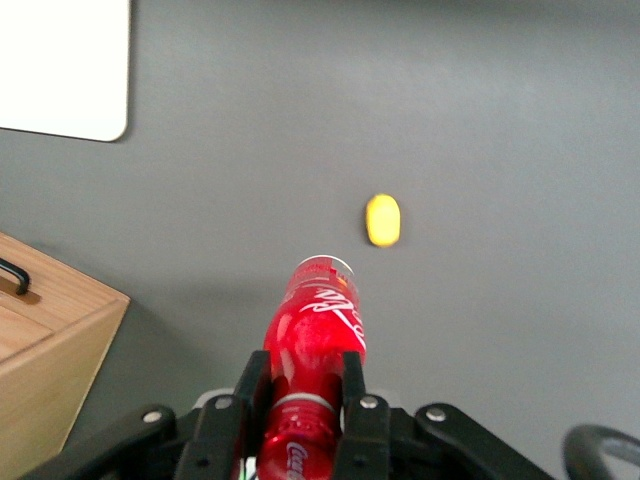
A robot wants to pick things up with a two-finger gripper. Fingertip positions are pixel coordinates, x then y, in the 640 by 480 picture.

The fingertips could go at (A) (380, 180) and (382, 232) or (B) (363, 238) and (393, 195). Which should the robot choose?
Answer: B

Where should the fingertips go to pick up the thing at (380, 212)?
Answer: [[359, 221], [403, 217]]

